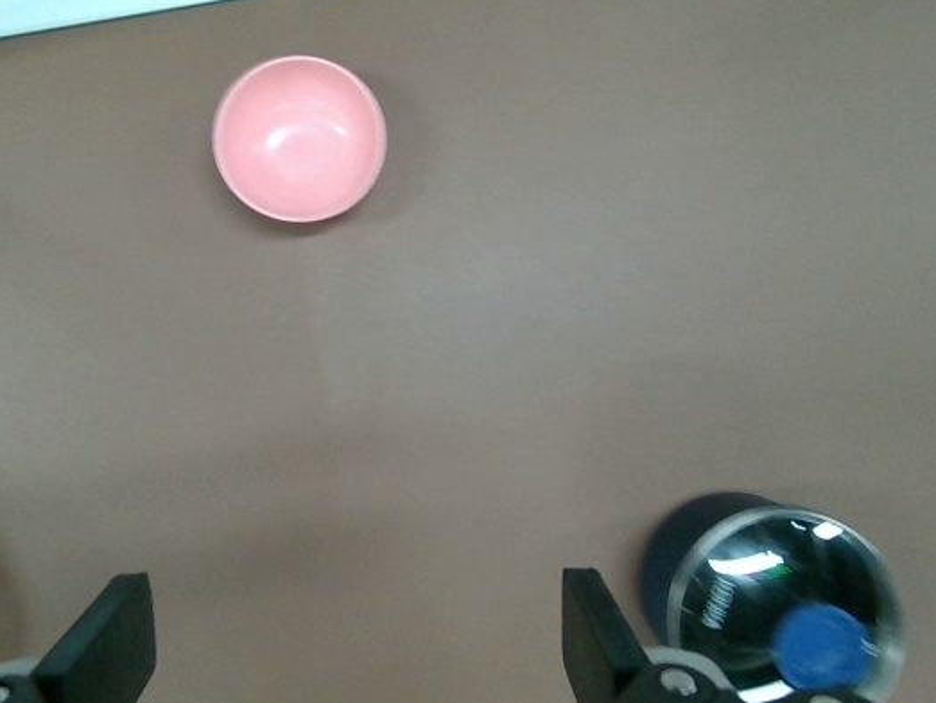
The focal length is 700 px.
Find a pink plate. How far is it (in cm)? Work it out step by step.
Position in the image: (298, 130)
Edge pixels: (214, 138), (384, 138)
Size in the image = 384 - 214 = 170 px
Actual size ≈ 13.6 cm
Depth = focal length × actual size / size in the image = 700 × 13.6 / 170 = 56.0 cm
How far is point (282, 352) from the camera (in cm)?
59.8
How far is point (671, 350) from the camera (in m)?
0.60
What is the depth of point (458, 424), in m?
0.60
